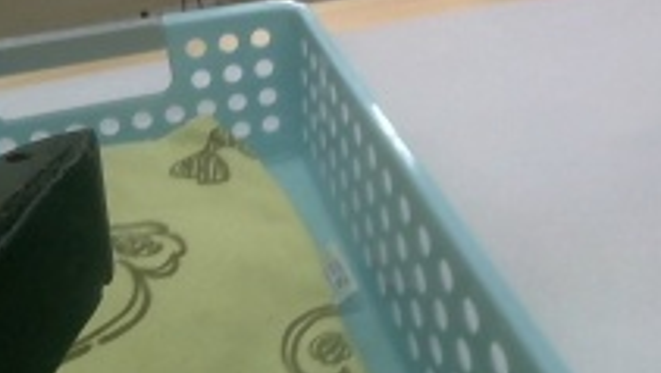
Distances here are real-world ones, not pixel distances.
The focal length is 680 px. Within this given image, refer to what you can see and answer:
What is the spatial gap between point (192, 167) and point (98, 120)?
0.205 ft

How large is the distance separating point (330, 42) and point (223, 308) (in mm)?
119

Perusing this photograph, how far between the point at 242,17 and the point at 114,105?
7.1 centimetres

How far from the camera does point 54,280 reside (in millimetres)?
81

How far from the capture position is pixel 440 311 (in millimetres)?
207

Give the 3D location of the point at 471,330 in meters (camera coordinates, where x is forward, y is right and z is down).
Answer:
(0.187, 0.038, 0.038)

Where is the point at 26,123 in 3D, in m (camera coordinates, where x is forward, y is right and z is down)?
(0.307, -0.136, -0.029)

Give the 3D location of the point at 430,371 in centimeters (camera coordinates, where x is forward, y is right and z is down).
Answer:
(22.4, 3.2, 5.9)

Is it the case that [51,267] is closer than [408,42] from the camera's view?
Yes

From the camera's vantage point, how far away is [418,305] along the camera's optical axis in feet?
0.73

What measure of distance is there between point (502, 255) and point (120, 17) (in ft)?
4.41

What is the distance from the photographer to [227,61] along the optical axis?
0.32 metres

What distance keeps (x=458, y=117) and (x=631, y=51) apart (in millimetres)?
147

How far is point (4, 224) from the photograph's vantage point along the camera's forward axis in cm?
7.2

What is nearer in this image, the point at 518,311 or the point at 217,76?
the point at 518,311

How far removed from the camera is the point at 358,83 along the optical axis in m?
0.25

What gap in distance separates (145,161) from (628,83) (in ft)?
0.95

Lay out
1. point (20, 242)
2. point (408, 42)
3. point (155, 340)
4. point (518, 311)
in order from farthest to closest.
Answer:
point (408, 42) → point (155, 340) → point (518, 311) → point (20, 242)

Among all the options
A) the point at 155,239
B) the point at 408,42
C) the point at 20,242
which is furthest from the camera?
the point at 408,42

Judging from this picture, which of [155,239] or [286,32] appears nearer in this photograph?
[155,239]

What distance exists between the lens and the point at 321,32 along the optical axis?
0.931 feet

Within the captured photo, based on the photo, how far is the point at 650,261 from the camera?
0.955 feet

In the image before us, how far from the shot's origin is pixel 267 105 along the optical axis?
335 mm
